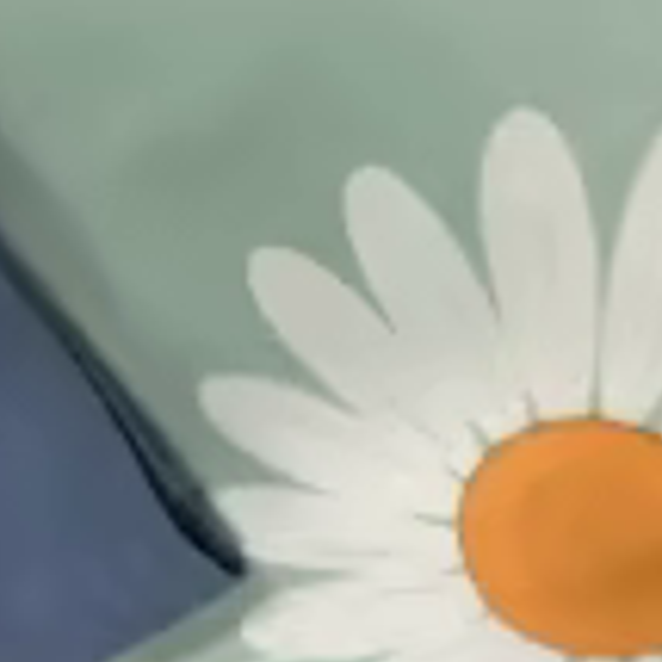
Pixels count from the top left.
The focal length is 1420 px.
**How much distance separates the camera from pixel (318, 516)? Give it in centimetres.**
Roughly 23.2 cm.

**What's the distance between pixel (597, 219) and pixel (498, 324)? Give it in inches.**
Around 0.8 in.

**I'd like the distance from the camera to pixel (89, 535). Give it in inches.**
9.8 in or so.

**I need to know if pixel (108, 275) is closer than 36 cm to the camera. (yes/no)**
yes

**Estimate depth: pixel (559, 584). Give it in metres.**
It's roughly 0.222 m from the lens.

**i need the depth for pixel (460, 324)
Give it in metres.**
0.212 m or so.

